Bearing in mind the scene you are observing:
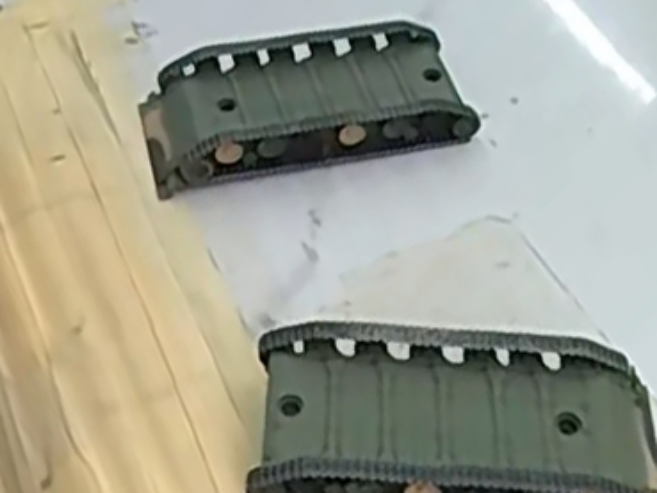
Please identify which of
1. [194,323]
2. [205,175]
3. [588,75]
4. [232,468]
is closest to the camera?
[232,468]

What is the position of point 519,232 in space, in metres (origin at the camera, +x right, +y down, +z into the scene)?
(0.055, -0.004, 0.323)

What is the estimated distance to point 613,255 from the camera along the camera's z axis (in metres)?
0.32

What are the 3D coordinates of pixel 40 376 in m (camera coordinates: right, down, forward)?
(-0.074, 0.033, 0.281)

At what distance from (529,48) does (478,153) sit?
0.05 m

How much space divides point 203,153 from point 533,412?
12.2 cm

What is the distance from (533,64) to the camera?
0.37m

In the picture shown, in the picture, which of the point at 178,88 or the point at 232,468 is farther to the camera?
the point at 178,88

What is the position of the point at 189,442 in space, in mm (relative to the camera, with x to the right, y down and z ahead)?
(-34, 48, 268)

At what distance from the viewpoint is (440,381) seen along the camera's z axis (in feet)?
0.89

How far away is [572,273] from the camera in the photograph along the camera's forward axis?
31.5 centimetres

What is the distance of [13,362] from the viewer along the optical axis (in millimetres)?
287

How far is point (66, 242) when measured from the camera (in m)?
0.31

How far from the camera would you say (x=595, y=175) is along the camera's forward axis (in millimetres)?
340

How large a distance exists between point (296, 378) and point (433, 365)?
0.111 ft

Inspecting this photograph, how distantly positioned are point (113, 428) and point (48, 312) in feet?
0.13

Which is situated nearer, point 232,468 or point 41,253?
point 232,468

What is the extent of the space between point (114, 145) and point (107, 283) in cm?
5.9

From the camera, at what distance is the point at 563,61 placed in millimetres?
373

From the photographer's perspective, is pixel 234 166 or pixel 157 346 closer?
pixel 157 346

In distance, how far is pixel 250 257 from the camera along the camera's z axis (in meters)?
0.32

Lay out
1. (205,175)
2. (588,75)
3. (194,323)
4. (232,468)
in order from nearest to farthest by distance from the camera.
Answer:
(232,468)
(194,323)
(205,175)
(588,75)

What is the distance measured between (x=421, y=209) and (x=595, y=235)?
0.167ft
